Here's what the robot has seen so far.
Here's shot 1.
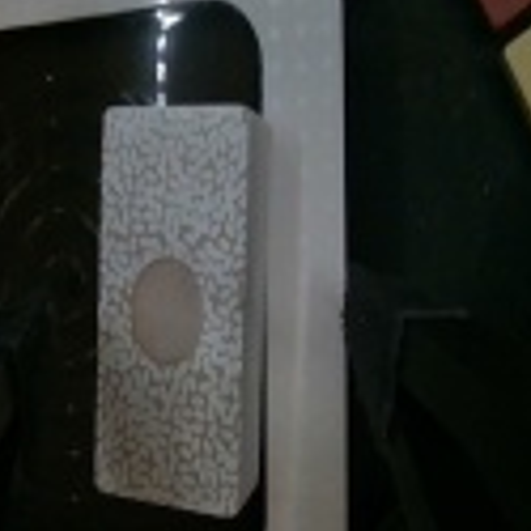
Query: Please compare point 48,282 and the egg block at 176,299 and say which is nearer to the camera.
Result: the egg block at 176,299
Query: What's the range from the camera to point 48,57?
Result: 18.6cm
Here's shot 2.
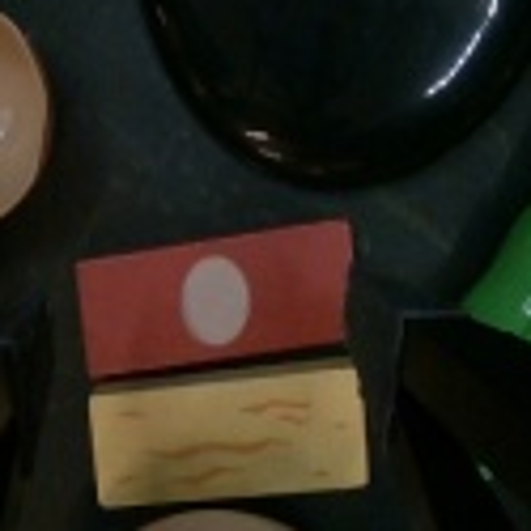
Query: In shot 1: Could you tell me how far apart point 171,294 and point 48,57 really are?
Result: 7.1cm
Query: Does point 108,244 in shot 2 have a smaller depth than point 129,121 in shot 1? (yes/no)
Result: no
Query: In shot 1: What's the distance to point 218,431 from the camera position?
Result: 15.5cm
